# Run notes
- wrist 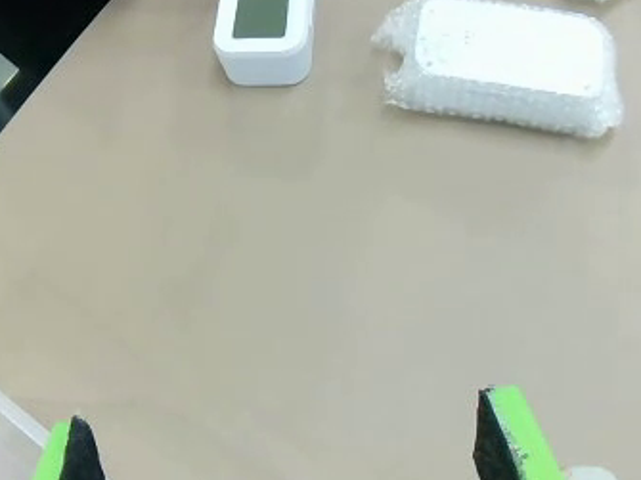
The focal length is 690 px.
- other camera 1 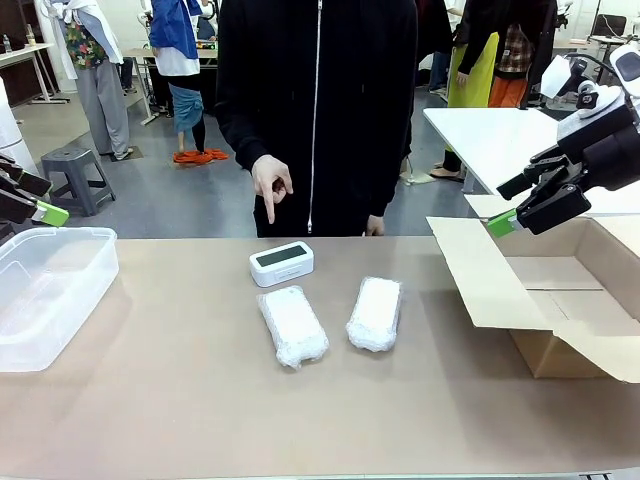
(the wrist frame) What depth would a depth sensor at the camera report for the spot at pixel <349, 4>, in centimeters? Roughly 55.3 cm
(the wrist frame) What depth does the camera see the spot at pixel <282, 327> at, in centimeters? Roughly 46.5 cm
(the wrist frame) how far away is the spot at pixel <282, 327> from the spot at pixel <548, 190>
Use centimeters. Roughly 21.4 cm
